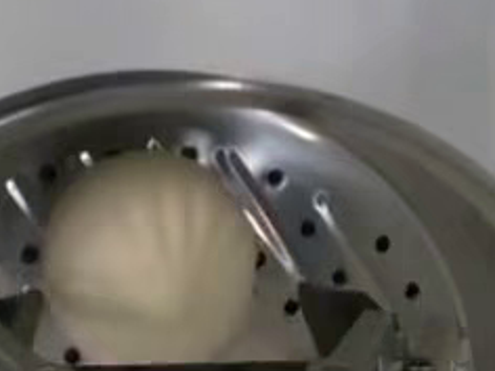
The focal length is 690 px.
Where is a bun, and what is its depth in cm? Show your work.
Pixel: (147, 260)
Edge pixels: (42, 257), (256, 257)
Apparent size = 256 - 42 = 214 px
Physical size ≈ 7.2 cm
Depth = focal length * physical size / apparent size = 690 * 7.2 / 214 = 23.2 cm
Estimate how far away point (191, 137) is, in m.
0.257
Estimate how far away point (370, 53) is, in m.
0.429
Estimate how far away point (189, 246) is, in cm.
21.9
